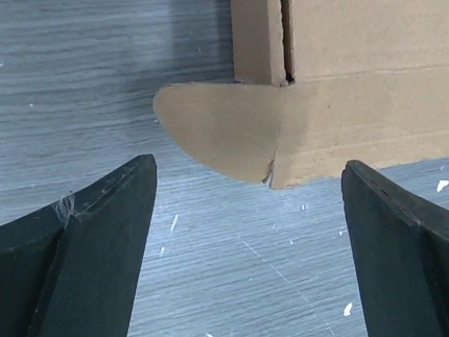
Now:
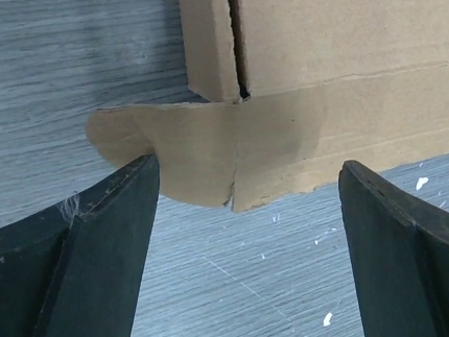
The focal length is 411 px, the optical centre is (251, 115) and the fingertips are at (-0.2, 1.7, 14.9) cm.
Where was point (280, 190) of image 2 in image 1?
[313, 172]
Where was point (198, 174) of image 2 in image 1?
[244, 150]
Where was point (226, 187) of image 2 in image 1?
[266, 164]
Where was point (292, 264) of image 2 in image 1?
[318, 252]
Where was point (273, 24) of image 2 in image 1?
[316, 21]
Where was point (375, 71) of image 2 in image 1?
[402, 67]
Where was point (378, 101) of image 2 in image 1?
[404, 96]
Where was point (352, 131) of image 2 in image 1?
[380, 122]
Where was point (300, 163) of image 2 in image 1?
[331, 148]
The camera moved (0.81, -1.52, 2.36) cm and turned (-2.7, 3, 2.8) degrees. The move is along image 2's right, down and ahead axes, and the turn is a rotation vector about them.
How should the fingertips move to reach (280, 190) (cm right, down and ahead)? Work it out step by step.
Match in image 1: (313, 172)
Lens distortion: small
Corrected for the turn = (313, 172) rotated by (2.7, -3, -2.8) degrees = (293, 150)
Parallax in y = 150 − 190 = -40 px
Pixels from centre = 150 − 115 = 35 px
Depth = (focal length × move down − pixels from centre × move ahead) ÷ parallax = (411 × (-1.52) − 35 × 2.36) ÷ (-40) = (-624.72 − 82.6) ÷ (-40) = -707.32 ÷ (-40) = 17.7 cm
Right of the camera = (x − centre x) × depth ÷ focal length = (280 − 251) × 17.7 ÷ 411 = 1.2 cm
Down from the camera = (y − centre y) × depth ÷ focal length = (190 − 115) × 17.7 ÷ 411 = 3.2 cm
Offset = (right, down, depth) − fingertips = (1.2, 3.2, 17.7) − (-0.2, 1.7, 14.9) = (1.4, 1.5, 2.8) cm
Between the fingers? no
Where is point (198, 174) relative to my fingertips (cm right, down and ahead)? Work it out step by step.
Match in image 1: (244, 150)
Lens distortion: small
Corrected for the turn = (244, 150) rotated by (2.7, -3, -2.8) degrees = (224, 131)
Parallax in y = 131 − 174 = -43 px
Pixels from centre = 131 − 115 = 16 px
Depth = (focal length × move down − pixels from centre × move ahead) ÷ parallax = (411 × (-1.52) − 16 × 2.36) ÷ (-43) = (-624.72 − 37.76) ÷ (-43) = -662.48 ÷ (-43) = 15.4 cm
Right of the camera = (x − centre x) × depth ÷ focal length = (198 − 251) × 15.4 ÷ 411 = -2.0 cm
Down from the camera = (y − centre y) × depth ÷ focal length = (174 − 115) × 15.4 ÷ 411 = 2.2 cm
Offset = (right, down, depth) − fingertips = (-2.0, 2.2, 15.4) − (-0.2, 1.7, 14.9) = (-1.8, 0.5, 0.5) cm
Between the fingers? yes
